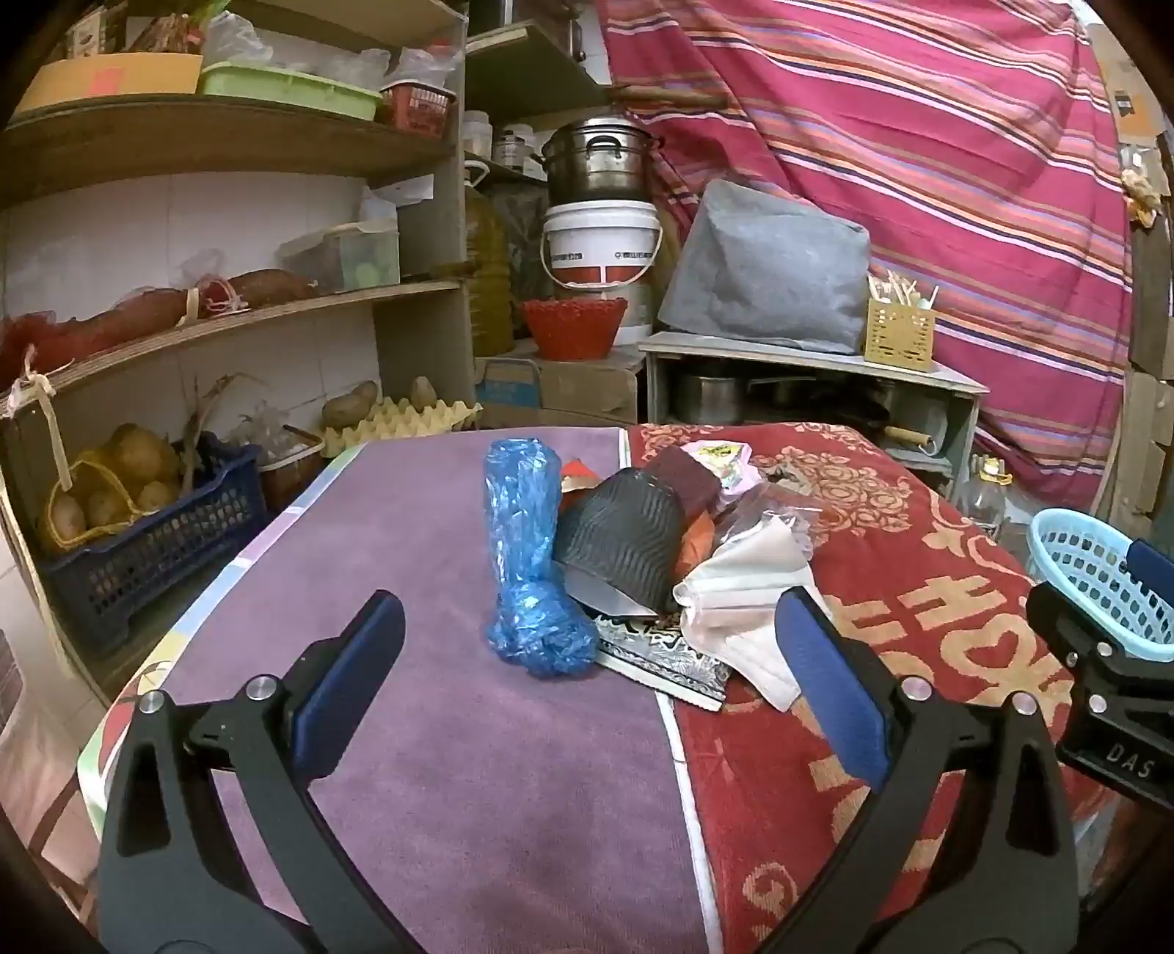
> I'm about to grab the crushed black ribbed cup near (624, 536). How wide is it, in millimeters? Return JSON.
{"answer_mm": 70}
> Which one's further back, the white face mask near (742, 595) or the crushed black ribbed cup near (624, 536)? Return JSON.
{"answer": "crushed black ribbed cup"}
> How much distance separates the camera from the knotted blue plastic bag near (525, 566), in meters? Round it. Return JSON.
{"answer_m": 0.23}
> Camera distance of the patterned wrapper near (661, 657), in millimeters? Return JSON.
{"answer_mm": 227}
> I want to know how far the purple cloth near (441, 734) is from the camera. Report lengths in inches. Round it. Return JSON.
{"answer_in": 8}
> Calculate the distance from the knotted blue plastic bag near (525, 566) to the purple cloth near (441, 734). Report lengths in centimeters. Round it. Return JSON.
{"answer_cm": 10}
